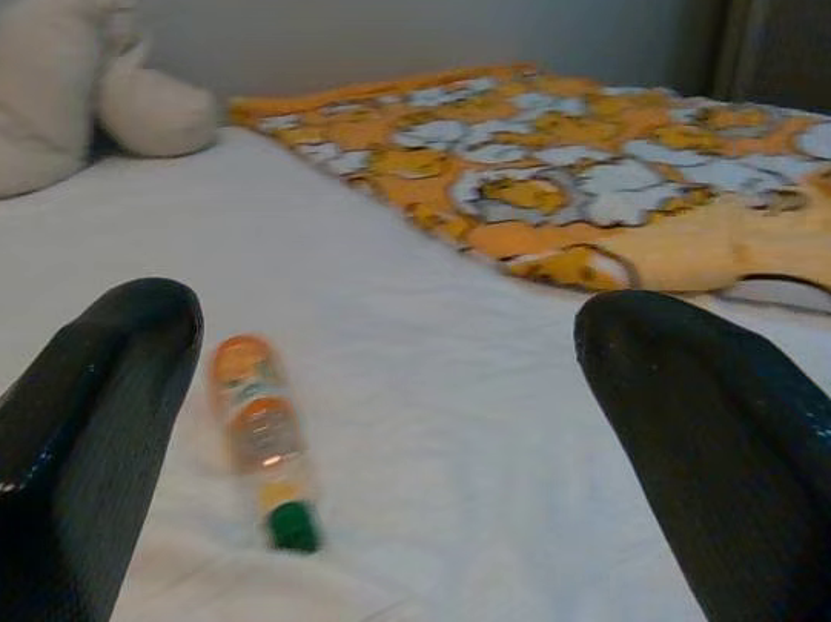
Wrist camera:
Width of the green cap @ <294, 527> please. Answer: 3 cm
